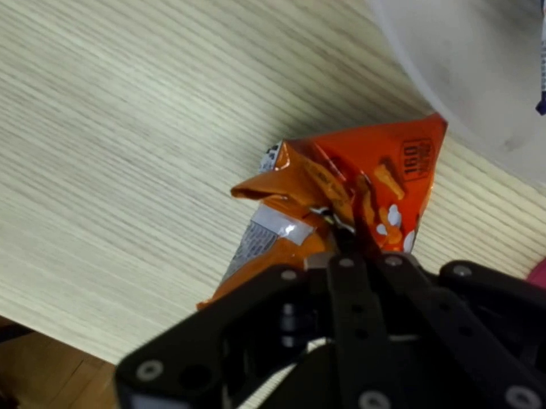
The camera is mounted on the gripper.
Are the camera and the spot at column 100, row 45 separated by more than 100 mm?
Yep.

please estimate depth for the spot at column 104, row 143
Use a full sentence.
The estimated depth of the spot at column 104, row 143 from the camera is 213 mm.

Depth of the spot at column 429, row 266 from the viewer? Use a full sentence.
The distance between the lens and the spot at column 429, row 266 is 240 mm.

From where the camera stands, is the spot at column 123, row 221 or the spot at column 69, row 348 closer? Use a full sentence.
Between the spot at column 123, row 221 and the spot at column 69, row 348, the one that comes first in depth is the spot at column 123, row 221.

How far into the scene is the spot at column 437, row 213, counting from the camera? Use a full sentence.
The distance between the lens and the spot at column 437, row 213 is 224 mm.

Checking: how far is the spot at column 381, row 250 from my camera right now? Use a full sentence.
The spot at column 381, row 250 lies at roughly 140 mm from the camera.

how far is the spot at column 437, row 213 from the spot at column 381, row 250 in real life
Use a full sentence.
The vector from the spot at column 381, row 250 to the spot at column 437, row 213 has a length of 99 mm.

